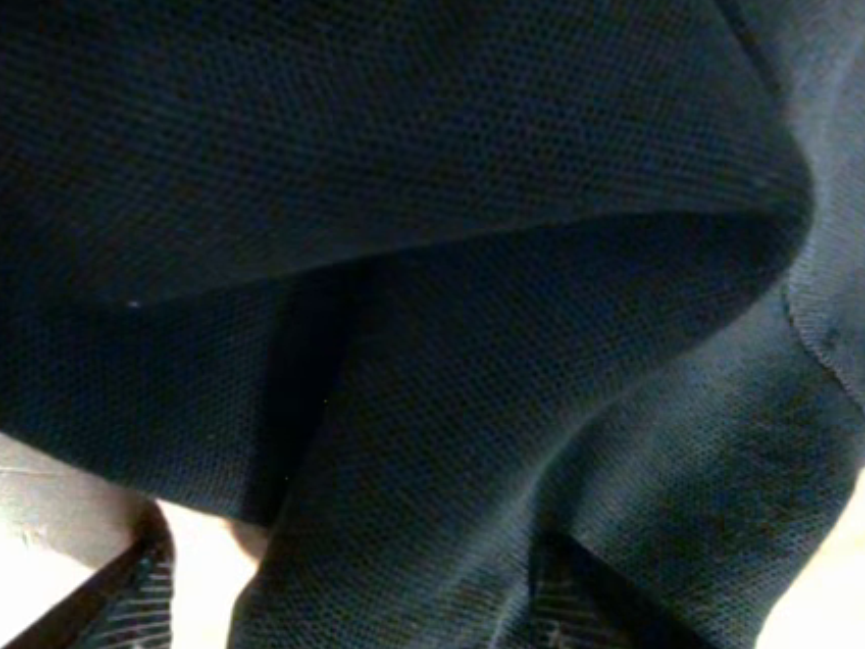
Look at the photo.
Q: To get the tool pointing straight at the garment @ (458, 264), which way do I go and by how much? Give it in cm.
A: right by 1 centimeter, up by 5 centimeters
